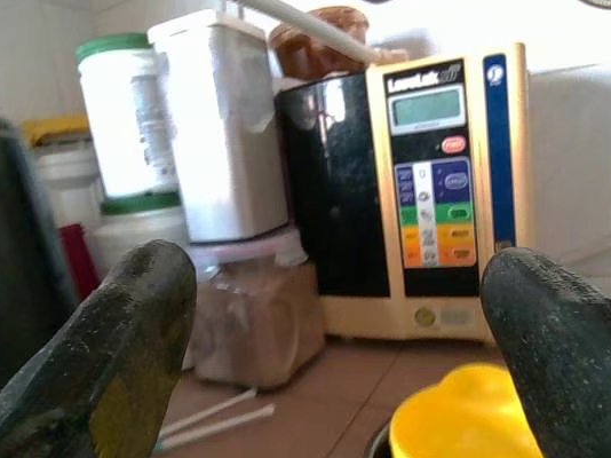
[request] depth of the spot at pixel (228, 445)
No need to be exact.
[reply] 36 centimetres.
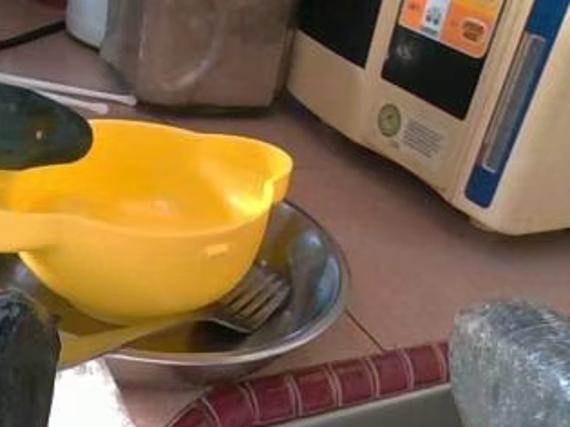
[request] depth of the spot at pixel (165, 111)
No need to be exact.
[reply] 51 centimetres.
